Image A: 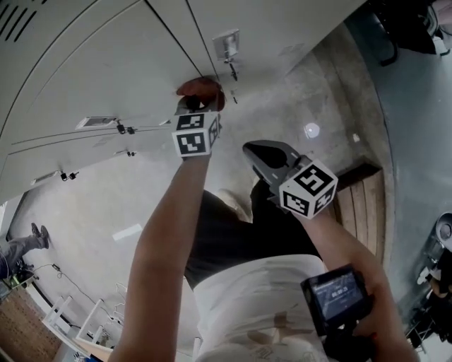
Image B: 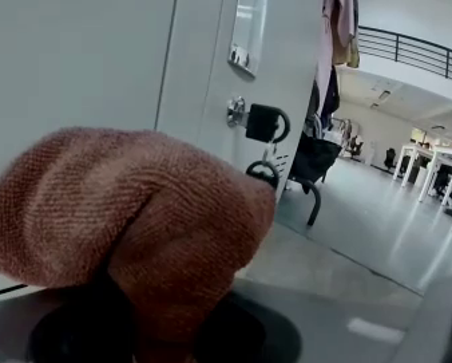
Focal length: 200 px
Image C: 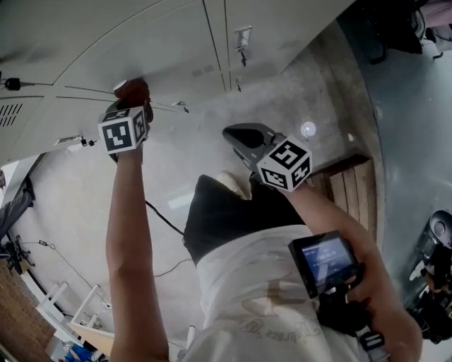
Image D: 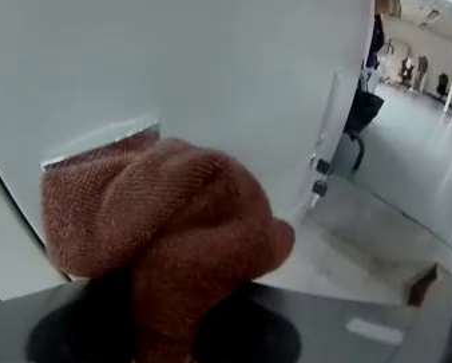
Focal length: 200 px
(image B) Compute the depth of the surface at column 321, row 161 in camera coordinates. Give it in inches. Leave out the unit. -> 35
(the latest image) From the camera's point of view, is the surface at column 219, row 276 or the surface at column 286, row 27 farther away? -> surface at column 286, row 27
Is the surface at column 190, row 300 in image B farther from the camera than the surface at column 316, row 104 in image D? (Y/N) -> N.
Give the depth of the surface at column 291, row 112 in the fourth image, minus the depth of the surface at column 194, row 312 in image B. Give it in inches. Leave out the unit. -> 4
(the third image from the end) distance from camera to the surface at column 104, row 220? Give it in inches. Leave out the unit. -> 2
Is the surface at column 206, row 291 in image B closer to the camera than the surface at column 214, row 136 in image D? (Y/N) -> Y.
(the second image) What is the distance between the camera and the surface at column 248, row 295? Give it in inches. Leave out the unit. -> 3
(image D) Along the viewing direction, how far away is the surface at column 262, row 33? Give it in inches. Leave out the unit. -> 4
